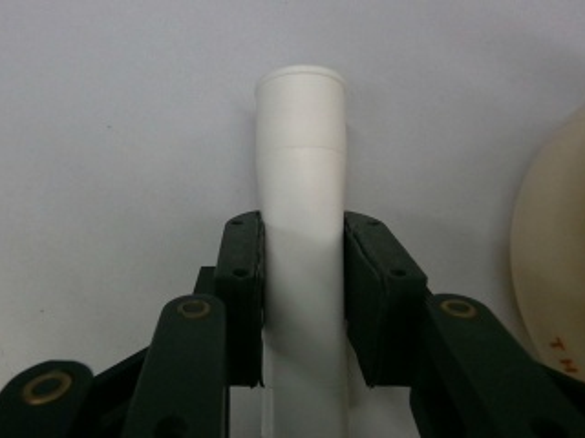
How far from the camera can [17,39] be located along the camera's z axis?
0.428 feet

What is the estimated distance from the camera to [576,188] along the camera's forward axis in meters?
0.09

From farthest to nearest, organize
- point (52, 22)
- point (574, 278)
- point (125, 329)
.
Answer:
point (52, 22), point (125, 329), point (574, 278)

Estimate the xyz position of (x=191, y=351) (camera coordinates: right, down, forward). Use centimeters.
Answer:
(-1.5, 1.9, 5.7)

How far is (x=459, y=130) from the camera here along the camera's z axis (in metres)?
0.12

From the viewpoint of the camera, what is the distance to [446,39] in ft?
0.42

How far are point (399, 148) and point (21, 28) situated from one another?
0.14 m

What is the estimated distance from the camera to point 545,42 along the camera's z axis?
0.13 meters

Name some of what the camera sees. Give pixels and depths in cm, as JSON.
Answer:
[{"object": "white tube", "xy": [300, 227], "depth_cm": 8.2}]

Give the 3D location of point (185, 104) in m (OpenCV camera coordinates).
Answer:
(-0.034, -0.037, 0.125)

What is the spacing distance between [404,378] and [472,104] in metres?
0.09

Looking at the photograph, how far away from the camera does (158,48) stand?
129 mm

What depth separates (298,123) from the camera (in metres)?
0.08

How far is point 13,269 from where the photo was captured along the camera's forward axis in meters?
0.12

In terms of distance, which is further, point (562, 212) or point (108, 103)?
point (108, 103)

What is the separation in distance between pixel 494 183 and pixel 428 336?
2.77 inches

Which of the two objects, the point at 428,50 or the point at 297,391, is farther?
the point at 428,50
